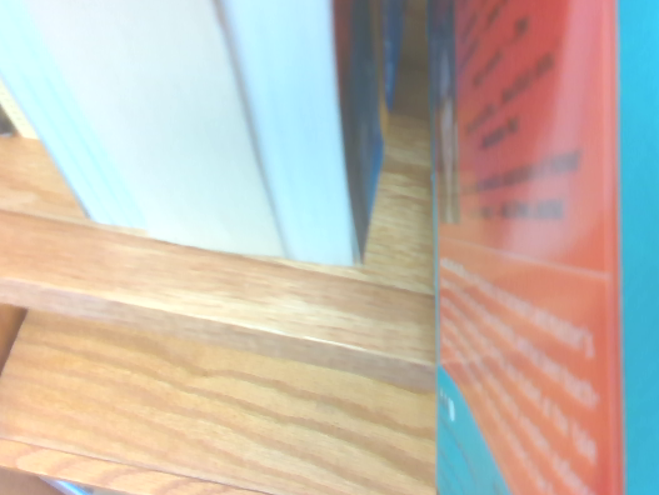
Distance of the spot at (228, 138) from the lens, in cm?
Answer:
15 centimeters
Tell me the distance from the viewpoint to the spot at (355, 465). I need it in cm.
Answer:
50 centimeters
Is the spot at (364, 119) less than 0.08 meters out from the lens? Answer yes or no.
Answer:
no
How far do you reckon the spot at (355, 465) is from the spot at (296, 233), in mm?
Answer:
345 millimeters
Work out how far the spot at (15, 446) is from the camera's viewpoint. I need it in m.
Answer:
0.49 meters
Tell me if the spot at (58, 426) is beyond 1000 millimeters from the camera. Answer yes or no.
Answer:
no
